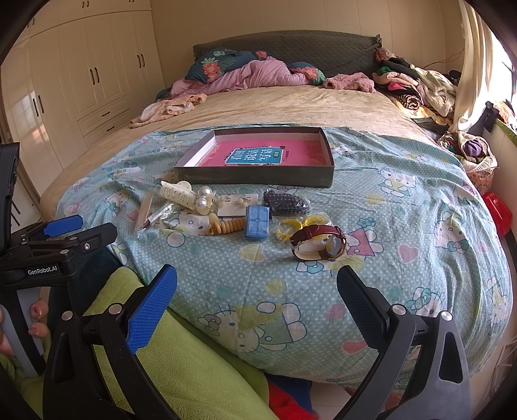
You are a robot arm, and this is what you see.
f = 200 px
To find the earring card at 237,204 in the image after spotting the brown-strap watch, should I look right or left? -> left
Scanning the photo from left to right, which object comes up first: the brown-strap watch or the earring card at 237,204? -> the earring card
